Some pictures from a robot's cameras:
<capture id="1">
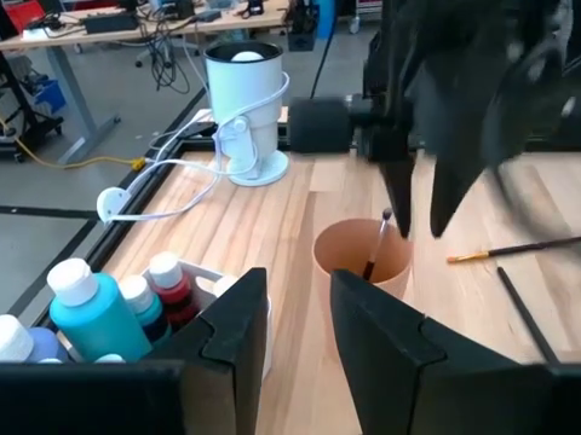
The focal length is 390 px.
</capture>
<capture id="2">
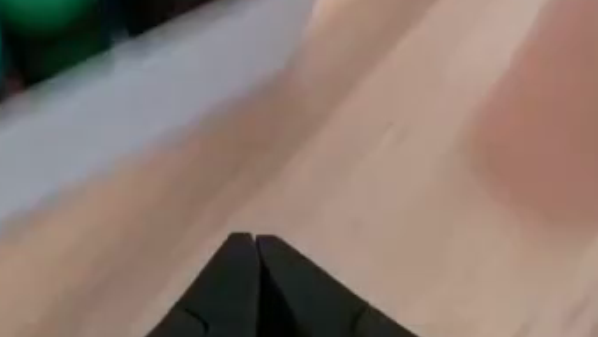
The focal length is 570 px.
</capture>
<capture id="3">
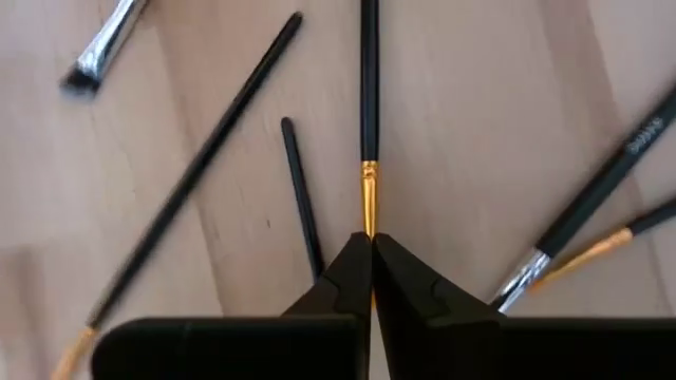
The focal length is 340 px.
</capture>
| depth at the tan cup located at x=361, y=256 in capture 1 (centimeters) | 33.7 |
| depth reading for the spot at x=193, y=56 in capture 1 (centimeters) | 353.3 |
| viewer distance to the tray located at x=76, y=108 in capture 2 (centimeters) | 14.6 |
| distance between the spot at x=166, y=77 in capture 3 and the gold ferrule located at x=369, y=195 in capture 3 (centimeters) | 8.5 |
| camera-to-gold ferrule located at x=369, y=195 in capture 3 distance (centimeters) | 11.2 |
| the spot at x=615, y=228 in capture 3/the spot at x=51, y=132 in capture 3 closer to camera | spot at x=615, y=228 in capture 3 |
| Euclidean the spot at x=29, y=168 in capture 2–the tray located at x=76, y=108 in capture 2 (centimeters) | 2.7 |
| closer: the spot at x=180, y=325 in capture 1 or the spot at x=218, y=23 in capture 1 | spot at x=180, y=325 in capture 1 |
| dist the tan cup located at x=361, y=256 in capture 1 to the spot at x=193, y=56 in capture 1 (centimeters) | 366.3 |
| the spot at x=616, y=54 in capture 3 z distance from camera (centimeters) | 10.6 |
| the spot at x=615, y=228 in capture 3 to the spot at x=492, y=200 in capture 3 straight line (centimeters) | 3.8 |
